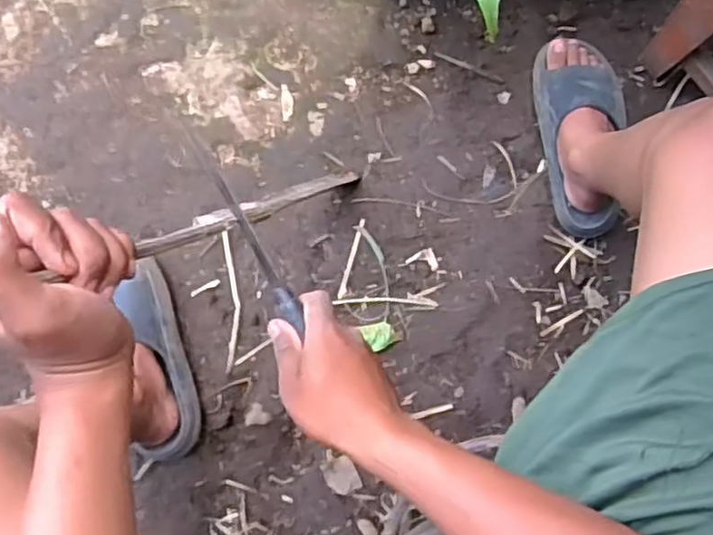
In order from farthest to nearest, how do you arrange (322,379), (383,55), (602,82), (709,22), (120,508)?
(383,55)
(602,82)
(709,22)
(322,379)
(120,508)

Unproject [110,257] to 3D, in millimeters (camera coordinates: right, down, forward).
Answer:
(-130, -8, 407)

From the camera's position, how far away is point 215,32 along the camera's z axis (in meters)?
1.03

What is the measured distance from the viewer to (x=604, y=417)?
1.481 ft

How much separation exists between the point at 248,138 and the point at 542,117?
1.359 feet

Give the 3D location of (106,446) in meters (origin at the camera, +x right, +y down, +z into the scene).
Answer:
(-0.121, 0.088, 0.383)

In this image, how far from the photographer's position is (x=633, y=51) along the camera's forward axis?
994 millimetres

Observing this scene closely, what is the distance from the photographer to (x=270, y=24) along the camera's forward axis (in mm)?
1029

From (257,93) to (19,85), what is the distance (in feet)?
1.07

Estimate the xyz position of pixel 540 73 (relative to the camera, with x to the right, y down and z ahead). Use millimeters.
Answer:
(268, -282, 956)

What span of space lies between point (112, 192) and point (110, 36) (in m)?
0.23

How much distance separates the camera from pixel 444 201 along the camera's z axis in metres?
0.97

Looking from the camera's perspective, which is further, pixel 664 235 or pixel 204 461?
pixel 204 461

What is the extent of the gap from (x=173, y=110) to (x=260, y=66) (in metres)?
0.14

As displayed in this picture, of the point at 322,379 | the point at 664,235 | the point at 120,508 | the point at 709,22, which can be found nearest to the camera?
the point at 120,508

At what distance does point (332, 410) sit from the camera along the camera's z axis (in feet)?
1.67

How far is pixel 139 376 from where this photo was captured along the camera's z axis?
0.90 m

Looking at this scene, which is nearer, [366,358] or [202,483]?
[366,358]

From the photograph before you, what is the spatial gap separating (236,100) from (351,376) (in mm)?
604

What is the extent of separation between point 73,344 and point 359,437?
206 millimetres

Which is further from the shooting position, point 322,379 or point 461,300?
point 461,300

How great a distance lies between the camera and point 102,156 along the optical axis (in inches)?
40.38

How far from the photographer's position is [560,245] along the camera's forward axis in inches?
37.94
